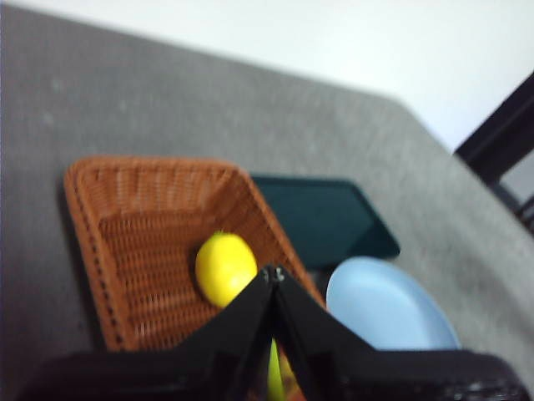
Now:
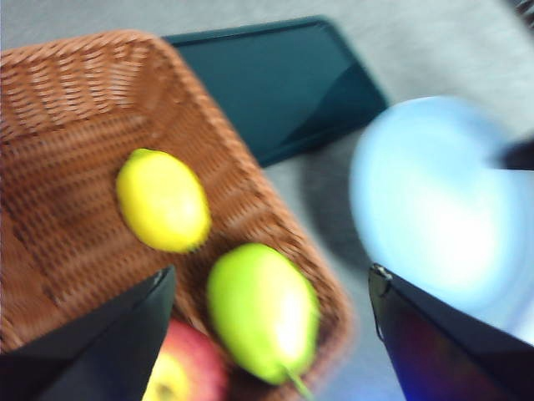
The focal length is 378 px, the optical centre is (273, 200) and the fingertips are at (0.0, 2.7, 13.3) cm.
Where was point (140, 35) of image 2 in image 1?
[229, 166]
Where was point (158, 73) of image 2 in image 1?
[236, 191]
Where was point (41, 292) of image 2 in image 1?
[126, 320]
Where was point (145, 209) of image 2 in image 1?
[220, 269]
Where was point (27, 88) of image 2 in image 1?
[150, 185]
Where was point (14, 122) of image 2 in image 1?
[134, 204]
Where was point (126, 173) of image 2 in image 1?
[209, 244]
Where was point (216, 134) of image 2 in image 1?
[272, 234]
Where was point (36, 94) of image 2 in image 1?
[154, 190]
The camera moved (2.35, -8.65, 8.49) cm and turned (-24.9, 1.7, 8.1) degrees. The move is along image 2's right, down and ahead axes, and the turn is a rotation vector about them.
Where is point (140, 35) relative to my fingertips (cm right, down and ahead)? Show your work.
Match in image 1: (229, 166)
Lens distortion: small
Corrected for the turn = (229, 166) rotated by (24.9, -1.7, -8.1) degrees = (192, -9)
Shift in x = 192 - 140 = 52 px
Pixels from centre = 192 - 273 = -81 px
Depth = (focal length * move right - pixels from centre * move ahead) / shift = (378 * 2.35 - (-81) * 8.49) / 52 = (888.3 - (-687.69)) / 52 = 1575.99 / 52 = 30.3 cm
Right of the camera = (x - centre x) * depth / focal length = (140 - 273) * 30.3 / 378 = -10.7 cm
Down from the camera = (y - centre y) * depth / focal length = (35 - 200) * 30.3 / 378 = -13.2 cm
From the fingertips = (right, down, depth) - fingertips = (-10.7, -13.2, 30.3) - (0.0, 2.7, 13.3) = (-10.7, -15.9, 17.0) cm
Between the fingers? no
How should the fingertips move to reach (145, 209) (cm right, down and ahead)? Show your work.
Match in image 1: (220, 269)
Lens distortion: small
Corrected for the turn = (220, 269) rotated by (24.9, -1.7, -8.1) degrees = (206, 110)
Shift in y = 110 - 209 = -99 px
Pixels from centre = 110 - 200 = -90 px
Depth = (focal length * move down - pixels from centre * move ahead) / shift = (378 * (-8.65) - (-90) * 8.49) / (-99) = (-3269.7 - (-764.1)) / (-99) = -2505.6 / (-99) = 25.3 cm
Right of the camera = (x - centre x) * depth / focal length = (145 - 273) * 25.3 / 378 = -8.6 cm
Down from the camera = (y - centre y) * depth / focal length = (209 - 200) * 25.3 / 378 = 0.6 cm
From the fingertips = (right, down, depth) - fingertips = (-8.6, 0.6, 25.3) - (0.0, 2.7, 13.3) = (-8.6, -2.1, 12.0) cm
Between the fingers? no
